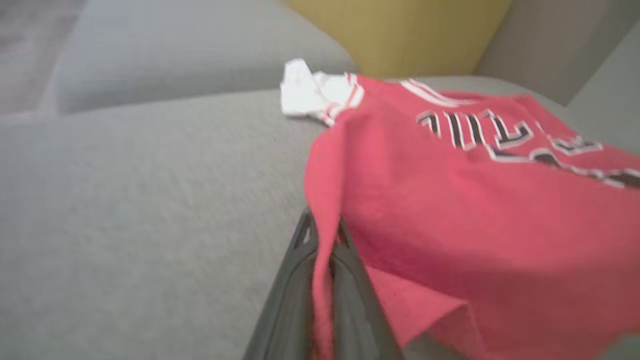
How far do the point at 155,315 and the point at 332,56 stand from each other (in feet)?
1.798

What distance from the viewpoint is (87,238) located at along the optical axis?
129 millimetres

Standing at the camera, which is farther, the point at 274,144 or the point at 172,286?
the point at 274,144

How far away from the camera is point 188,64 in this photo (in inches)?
15.17

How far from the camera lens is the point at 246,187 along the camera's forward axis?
0.551ft

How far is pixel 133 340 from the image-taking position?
10.3 cm

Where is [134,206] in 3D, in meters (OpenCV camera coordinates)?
(-0.114, 0.010, 0.147)

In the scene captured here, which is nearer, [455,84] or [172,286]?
[172,286]

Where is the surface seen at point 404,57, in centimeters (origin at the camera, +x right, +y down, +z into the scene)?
(18.5, -29.1, 52.7)

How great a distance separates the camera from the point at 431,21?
18.94 inches

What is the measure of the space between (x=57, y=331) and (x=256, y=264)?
91 millimetres

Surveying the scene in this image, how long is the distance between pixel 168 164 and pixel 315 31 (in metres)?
0.553

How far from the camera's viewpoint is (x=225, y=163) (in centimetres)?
18.1

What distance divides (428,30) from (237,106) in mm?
468

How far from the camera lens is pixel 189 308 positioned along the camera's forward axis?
0.376 ft

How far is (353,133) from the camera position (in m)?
0.175

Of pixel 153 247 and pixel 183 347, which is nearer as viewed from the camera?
pixel 183 347

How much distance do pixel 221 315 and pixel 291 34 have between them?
1.790 ft

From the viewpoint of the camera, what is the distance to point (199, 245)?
0.445 ft

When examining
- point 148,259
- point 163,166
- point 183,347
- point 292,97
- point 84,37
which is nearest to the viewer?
point 183,347

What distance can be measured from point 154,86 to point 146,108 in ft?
0.618

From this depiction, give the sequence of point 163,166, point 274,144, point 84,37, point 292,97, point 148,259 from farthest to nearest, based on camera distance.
point 84,37, point 292,97, point 274,144, point 163,166, point 148,259

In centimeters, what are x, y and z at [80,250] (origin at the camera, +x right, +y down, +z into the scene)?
(-12.7, 3.2, 12.4)
